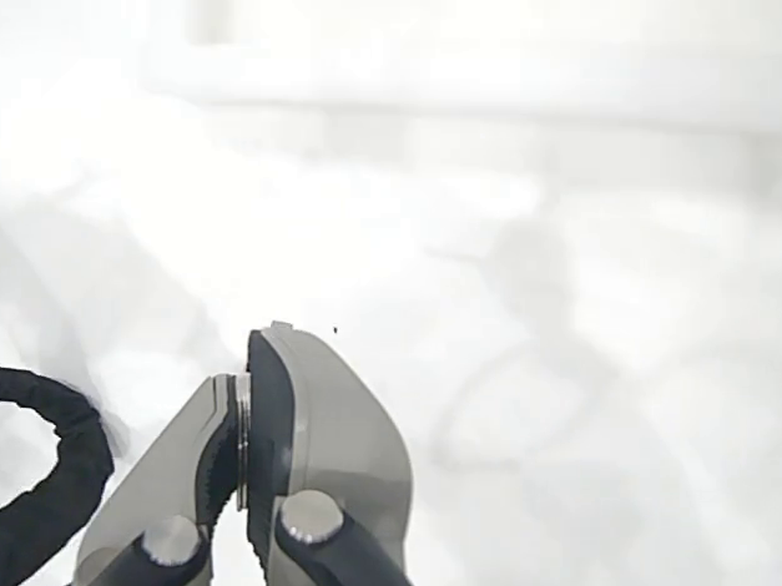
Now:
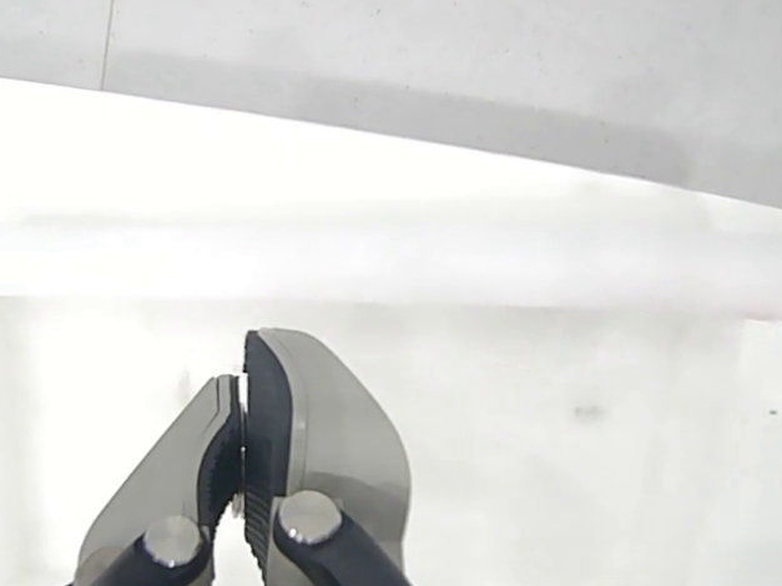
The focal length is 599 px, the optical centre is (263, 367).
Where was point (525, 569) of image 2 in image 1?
out of view
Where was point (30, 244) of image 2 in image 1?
out of view
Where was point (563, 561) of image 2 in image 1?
out of view
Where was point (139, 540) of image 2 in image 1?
on the gripper
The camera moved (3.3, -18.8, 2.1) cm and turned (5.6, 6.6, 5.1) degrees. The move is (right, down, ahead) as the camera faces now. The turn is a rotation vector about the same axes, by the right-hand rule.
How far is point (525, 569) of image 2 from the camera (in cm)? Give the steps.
Same point in image 1: out of view, so can't triangulate
Depth by eye ~ 19.0 cm
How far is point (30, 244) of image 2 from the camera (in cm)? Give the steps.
Same point in image 1: out of view, so can't triangulate
Depth by eye ~ 18.0 cm
